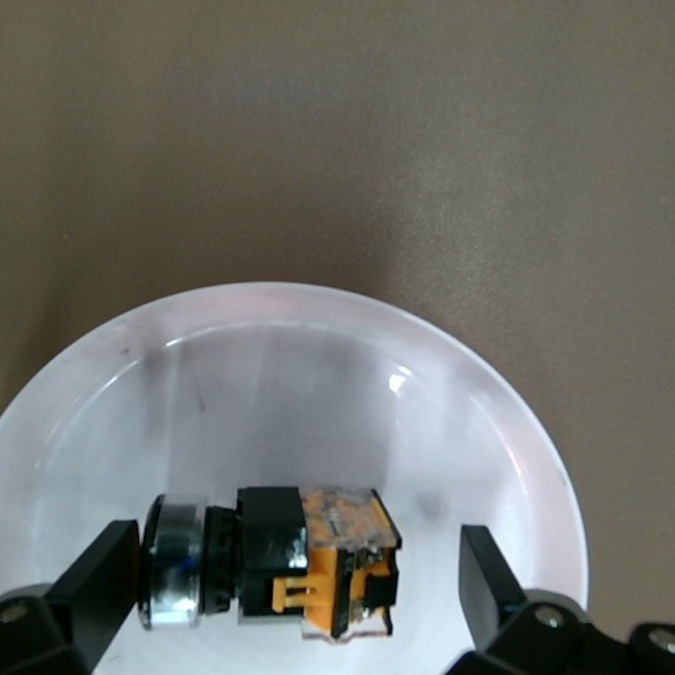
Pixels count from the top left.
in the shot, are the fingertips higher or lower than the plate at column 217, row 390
lower
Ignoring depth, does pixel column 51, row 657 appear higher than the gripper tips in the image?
no
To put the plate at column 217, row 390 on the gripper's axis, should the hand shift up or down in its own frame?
up
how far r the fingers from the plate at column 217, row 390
52 mm
